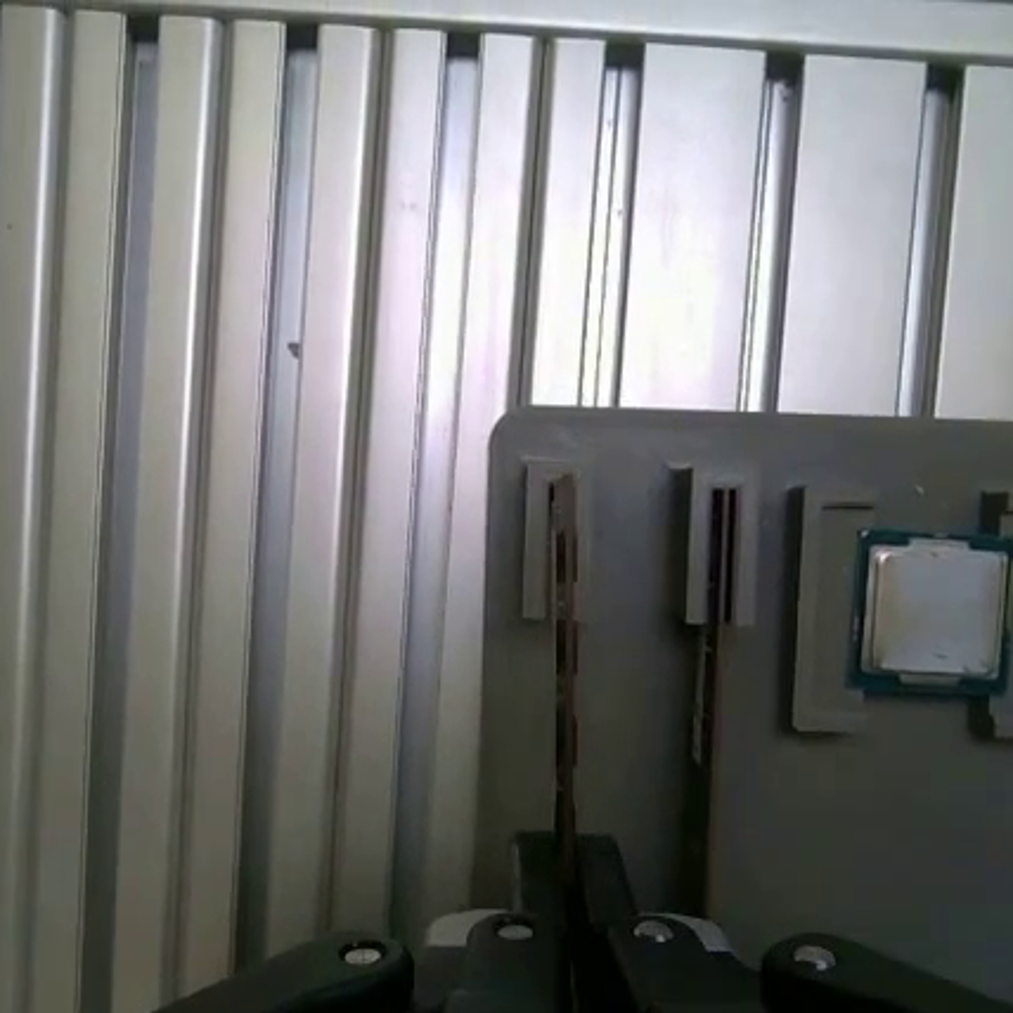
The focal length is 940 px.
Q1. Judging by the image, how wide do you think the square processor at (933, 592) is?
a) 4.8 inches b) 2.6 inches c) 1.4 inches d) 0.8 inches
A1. c) 1.4 inches

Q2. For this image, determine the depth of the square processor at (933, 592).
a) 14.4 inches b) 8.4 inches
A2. b) 8.4 inches

